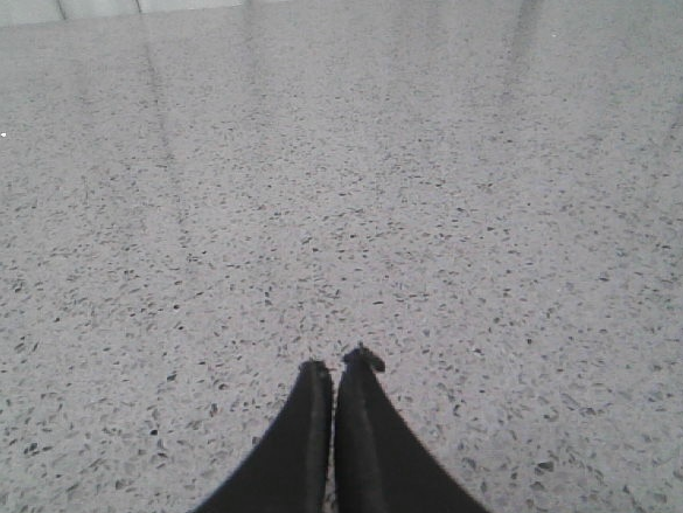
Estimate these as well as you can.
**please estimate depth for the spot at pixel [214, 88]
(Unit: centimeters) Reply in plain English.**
Somewhere near 38.5 centimetres.

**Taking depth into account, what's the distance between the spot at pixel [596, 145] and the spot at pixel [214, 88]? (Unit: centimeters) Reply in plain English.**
Roughly 24.1 centimetres.

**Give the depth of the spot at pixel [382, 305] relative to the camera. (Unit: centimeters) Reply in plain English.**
Depth: 20.3 centimetres.

